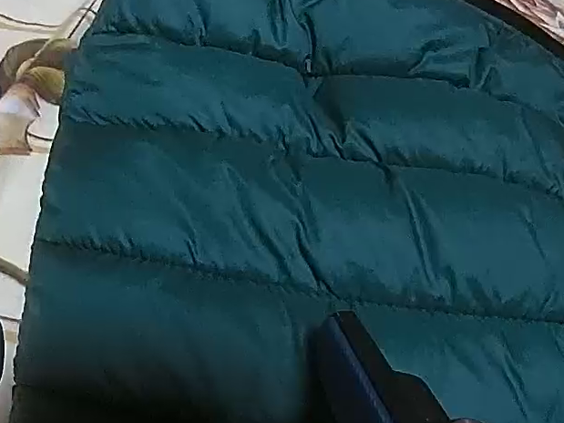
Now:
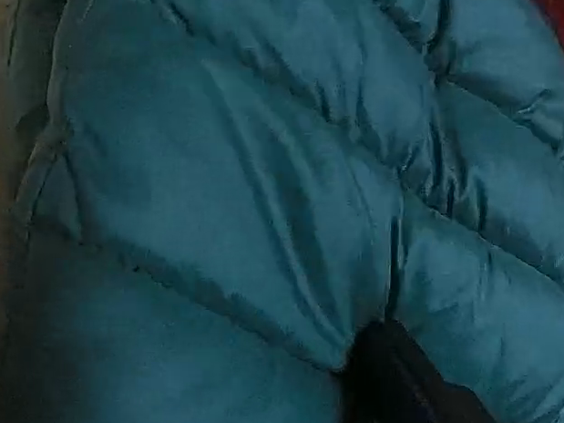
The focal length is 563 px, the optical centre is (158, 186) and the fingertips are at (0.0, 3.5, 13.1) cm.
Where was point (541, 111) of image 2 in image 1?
[435, 61]
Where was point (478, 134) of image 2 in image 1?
[359, 100]
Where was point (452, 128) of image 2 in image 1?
[331, 104]
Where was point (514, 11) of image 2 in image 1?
out of view
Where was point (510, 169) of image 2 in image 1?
[399, 113]
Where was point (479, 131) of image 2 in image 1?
[361, 98]
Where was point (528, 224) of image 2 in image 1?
[428, 145]
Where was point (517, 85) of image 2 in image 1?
[396, 52]
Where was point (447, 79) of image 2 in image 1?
[332, 74]
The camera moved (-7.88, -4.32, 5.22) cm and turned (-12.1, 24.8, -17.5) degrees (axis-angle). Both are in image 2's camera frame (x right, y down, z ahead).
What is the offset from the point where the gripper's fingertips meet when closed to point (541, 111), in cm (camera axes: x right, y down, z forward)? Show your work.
Same point in image 1: (435, 61)
Lens distortion: too large to triangulate
Depth by eye ≈ 13.1 cm
Right of the camera ≈ 10.8 cm
Down from the camera ≈ -2.1 cm
Offset = (right, down, depth) - fingertips = (10.8, -2.1, 13.1) - (0.0, 3.5, 13.1) = (10.8, -5.6, 0.0) cm
Would the fingertips close on that exact spot? no
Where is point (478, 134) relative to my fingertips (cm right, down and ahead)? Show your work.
Same point in image 1: (359, 100)
Lens distortion: too large to triangulate
Depth by eye ≈ 11.8 cm
Right of the camera ≈ 7.6 cm
Down from the camera ≈ -1.2 cm
Offset = (right, down, depth) - fingertips = (7.6, -1.2, 11.8) - (0.0, 3.5, 13.1) = (7.6, -4.7, -1.3) cm
Would the fingertips close on that exact spot? no
